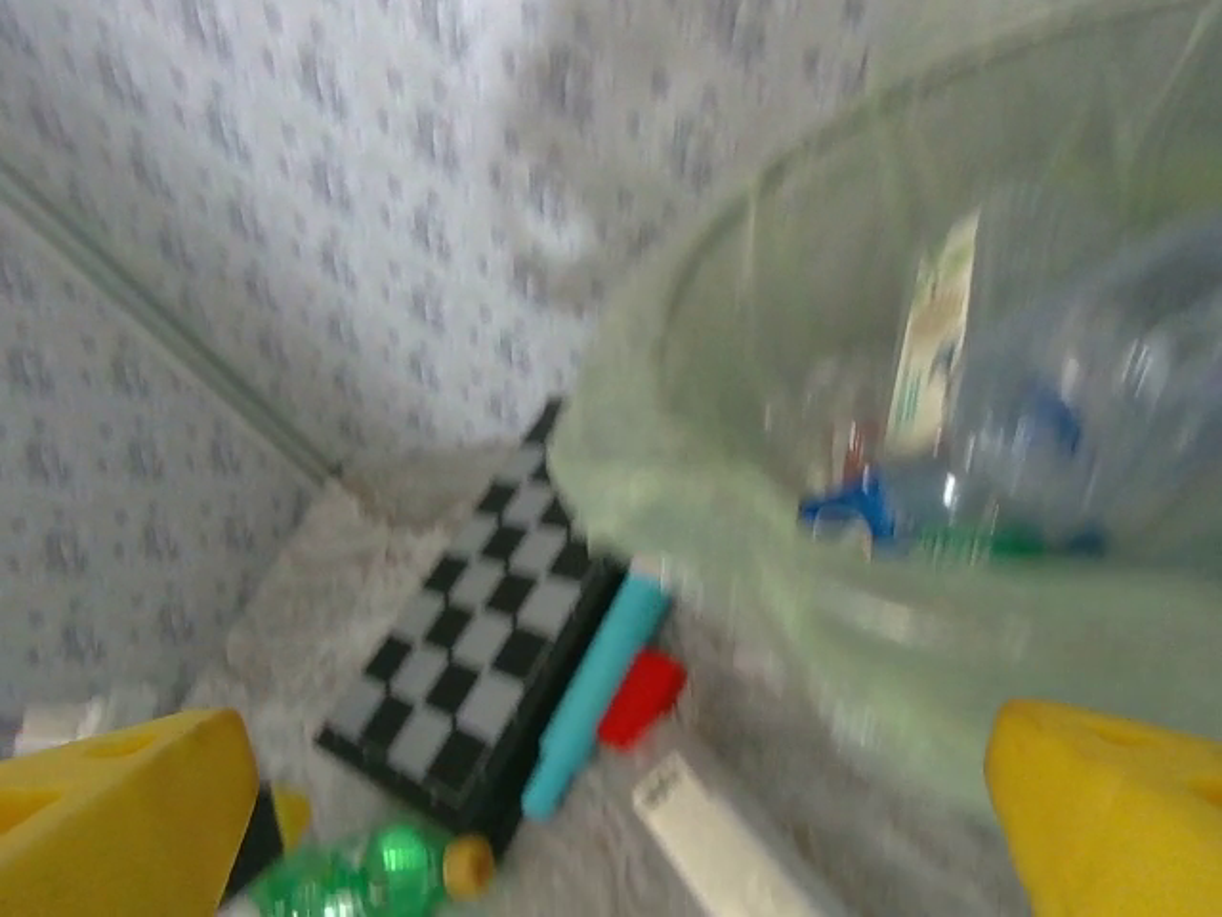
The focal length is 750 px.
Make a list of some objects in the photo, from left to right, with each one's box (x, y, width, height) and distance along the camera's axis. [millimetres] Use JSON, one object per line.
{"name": "green plastic bottle", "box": [220, 823, 275, 94], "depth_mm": 430}
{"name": "black and white chessboard", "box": [319, 401, 303, 449], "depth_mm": 507}
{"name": "blue plastic object", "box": [521, 573, 149, 247], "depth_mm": 507}
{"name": "red plastic object", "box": [598, 650, 87, 101], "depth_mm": 475}
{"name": "clear plastic bottle", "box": [605, 716, 245, 201], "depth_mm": 348}
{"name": "blue plastic object", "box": [798, 470, 97, 74], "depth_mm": 260}
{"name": "red plastic object", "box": [842, 422, 34, 61], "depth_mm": 268}

